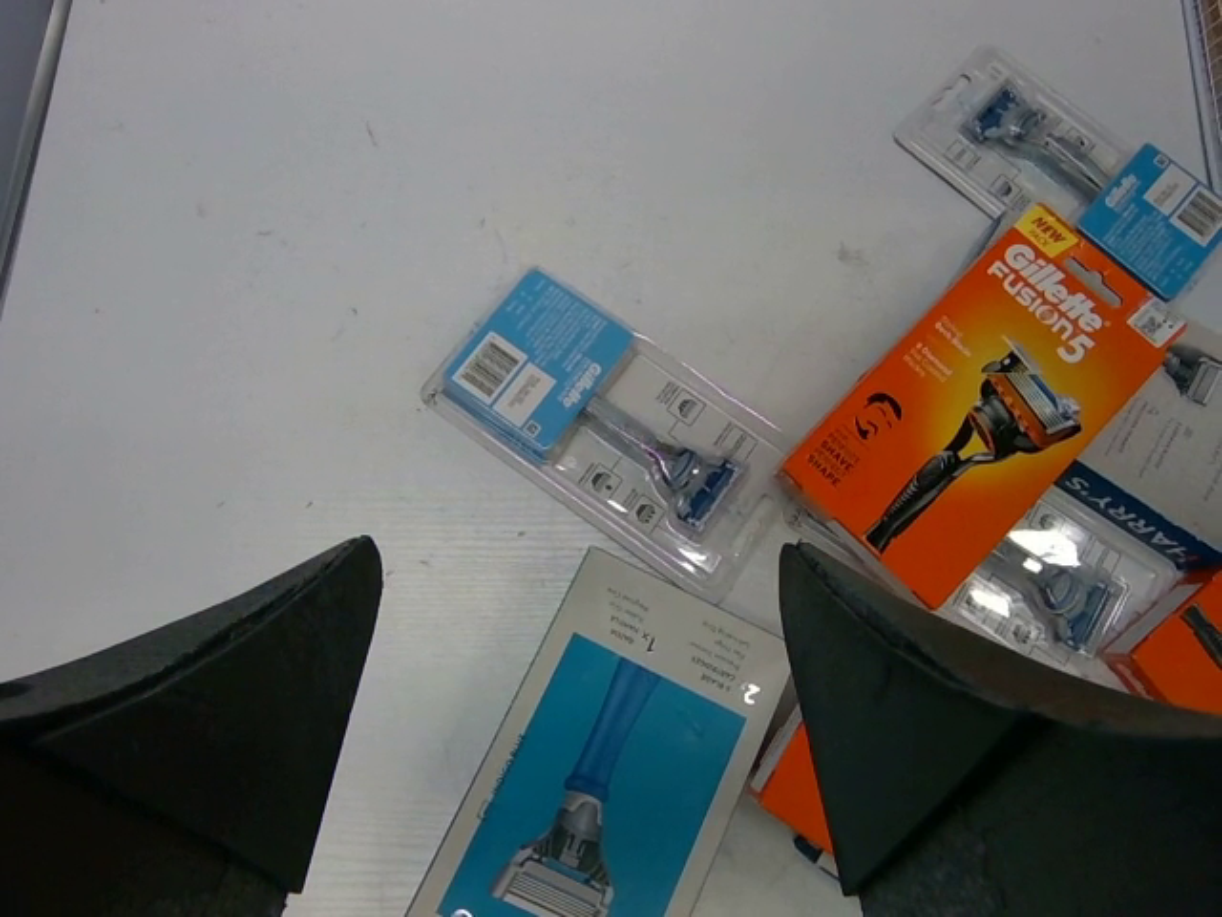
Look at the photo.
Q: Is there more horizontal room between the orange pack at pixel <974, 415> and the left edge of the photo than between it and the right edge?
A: Yes.
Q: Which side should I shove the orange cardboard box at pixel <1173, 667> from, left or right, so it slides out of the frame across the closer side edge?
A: Left.
